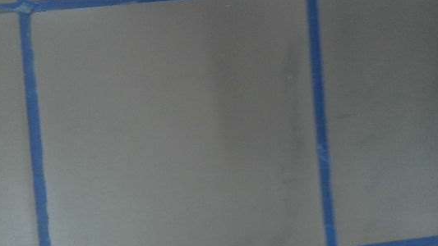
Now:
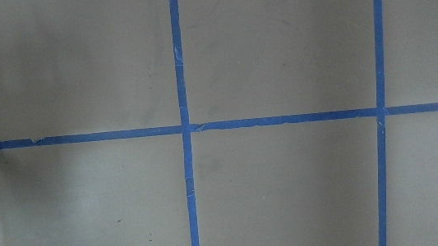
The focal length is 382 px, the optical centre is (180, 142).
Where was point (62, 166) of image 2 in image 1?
out of view
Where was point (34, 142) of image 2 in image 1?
out of view
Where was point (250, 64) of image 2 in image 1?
[417, 165]
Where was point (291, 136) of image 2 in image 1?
out of view
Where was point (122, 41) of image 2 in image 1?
[248, 137]
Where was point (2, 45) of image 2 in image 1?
[77, 144]
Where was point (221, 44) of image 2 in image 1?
[380, 140]
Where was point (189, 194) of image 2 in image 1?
out of view
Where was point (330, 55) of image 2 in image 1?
out of view
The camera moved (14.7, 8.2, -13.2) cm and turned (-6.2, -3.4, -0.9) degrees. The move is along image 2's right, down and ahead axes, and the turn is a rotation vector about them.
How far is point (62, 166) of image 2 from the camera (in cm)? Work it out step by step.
Match in image 1: out of view, so can't triangulate
Depth by eye ≈ 47.8 cm
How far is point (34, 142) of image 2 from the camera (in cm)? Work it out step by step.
Match in image 1: out of view, so can't triangulate
Depth by eye ≈ 47.4 cm
